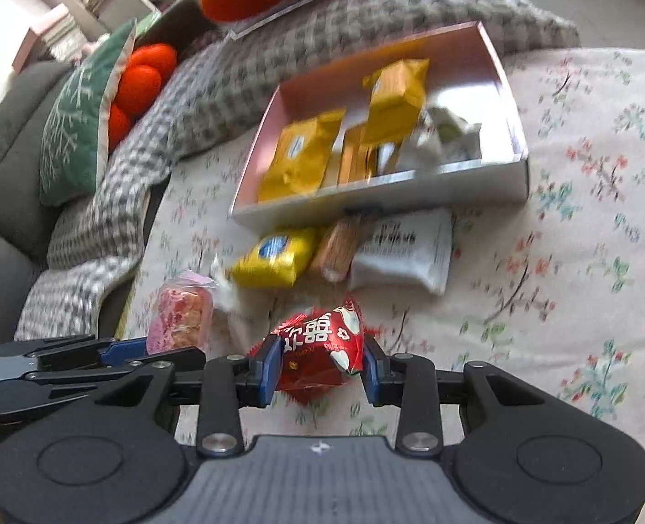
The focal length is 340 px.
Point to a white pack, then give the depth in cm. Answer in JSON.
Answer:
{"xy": [404, 251], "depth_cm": 22.6}

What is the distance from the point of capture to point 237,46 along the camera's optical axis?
459mm

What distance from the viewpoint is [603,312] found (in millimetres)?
152

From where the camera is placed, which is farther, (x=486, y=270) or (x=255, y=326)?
(x=255, y=326)

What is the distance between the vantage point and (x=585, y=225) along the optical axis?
17.8 centimetres

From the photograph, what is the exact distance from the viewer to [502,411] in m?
0.062

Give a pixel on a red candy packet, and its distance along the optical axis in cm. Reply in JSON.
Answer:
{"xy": [322, 346], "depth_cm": 11.9}

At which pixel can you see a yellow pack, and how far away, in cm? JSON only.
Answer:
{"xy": [275, 254], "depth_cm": 25.0}

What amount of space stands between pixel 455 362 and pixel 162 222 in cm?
42.2

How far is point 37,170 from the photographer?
63.5 centimetres

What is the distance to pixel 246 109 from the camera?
424mm

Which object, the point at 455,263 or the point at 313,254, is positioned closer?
the point at 455,263

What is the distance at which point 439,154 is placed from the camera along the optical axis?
0.205 m

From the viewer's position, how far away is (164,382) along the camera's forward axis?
7.8 cm

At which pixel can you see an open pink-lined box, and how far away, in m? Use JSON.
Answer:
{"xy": [413, 186], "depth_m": 0.220}

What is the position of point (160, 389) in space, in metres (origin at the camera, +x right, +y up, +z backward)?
(-0.040, -0.032, -0.074)

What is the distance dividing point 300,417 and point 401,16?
0.403 metres

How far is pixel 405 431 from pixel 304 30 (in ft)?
1.468

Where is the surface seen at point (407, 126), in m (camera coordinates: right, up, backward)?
(0.069, 0.109, -0.252)

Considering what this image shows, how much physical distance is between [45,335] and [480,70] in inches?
28.20
